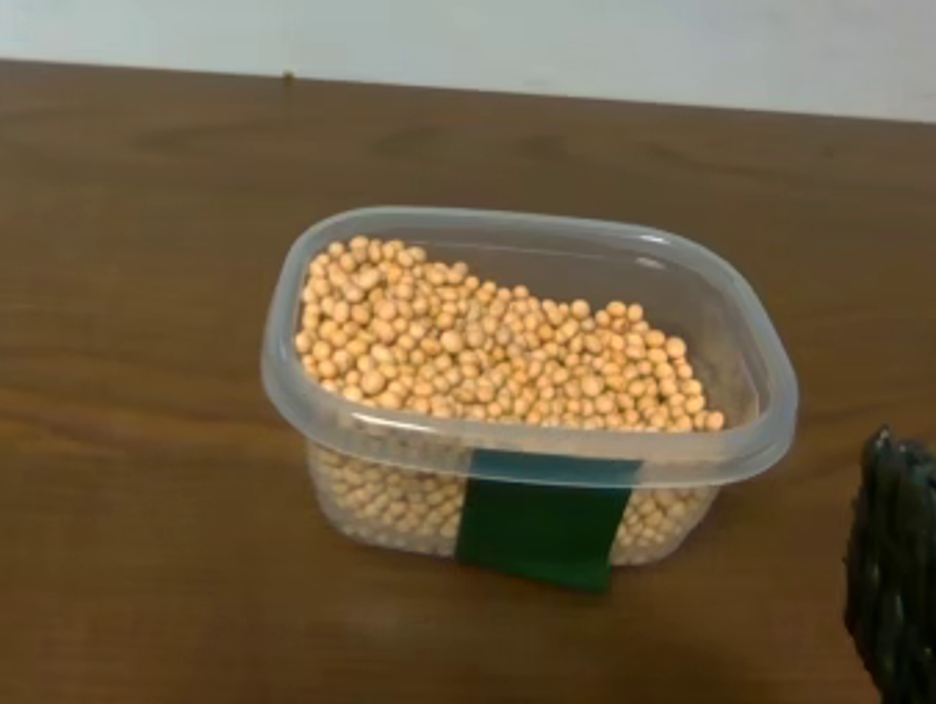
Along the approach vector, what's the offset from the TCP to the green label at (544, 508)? about 13.1 cm
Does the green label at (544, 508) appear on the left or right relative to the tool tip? right
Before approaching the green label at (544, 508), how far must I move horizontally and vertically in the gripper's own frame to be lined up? right: 4.6 cm, down: 11.1 cm
